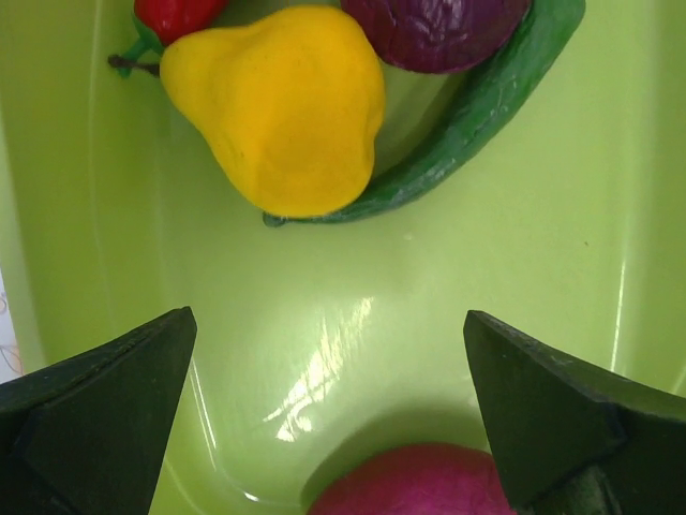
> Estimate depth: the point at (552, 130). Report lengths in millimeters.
~222 millimeters
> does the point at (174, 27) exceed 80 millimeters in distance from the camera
Yep
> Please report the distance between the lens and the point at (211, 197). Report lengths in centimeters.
~21.2 centimeters
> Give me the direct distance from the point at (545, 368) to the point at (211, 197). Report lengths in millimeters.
~164 millimeters
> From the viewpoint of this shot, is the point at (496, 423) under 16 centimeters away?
Yep
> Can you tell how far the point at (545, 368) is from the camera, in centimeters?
~9.4 centimeters
